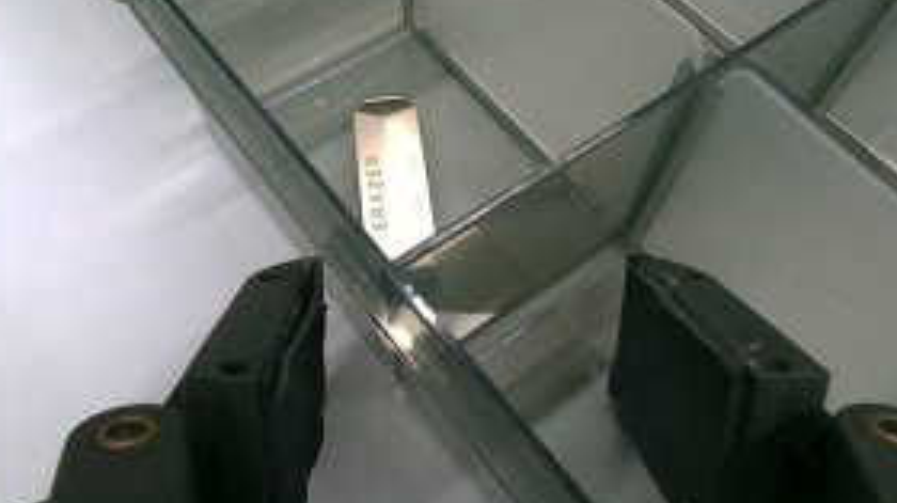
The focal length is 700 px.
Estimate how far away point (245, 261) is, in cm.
12.0
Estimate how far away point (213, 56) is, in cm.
8.4
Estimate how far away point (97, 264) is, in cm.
12.0
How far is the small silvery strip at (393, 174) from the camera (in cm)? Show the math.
True size ≈ 1.2 cm
Opposite edges: (359, 180), (426, 170)
Apparent size = √((426 − 359)² + (180 − 170)²) = 68 px
Depth = focal length × true size ÷ apparent size = 700 × 1.2 ÷ 68 = 12.4 cm
